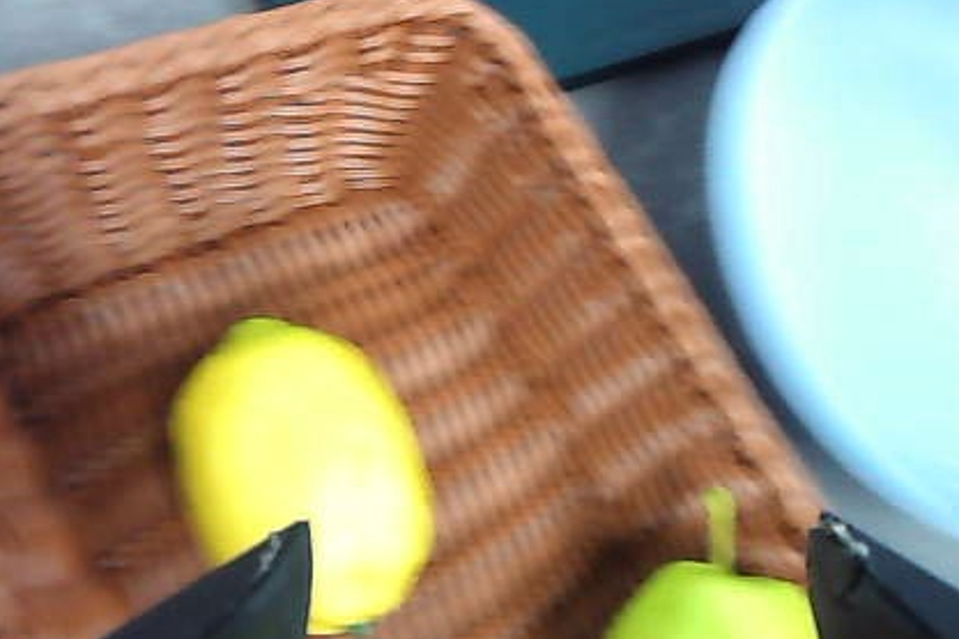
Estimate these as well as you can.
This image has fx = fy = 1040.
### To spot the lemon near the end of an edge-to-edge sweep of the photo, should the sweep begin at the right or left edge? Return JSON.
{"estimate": "right"}

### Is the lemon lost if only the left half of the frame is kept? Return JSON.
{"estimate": "no"}

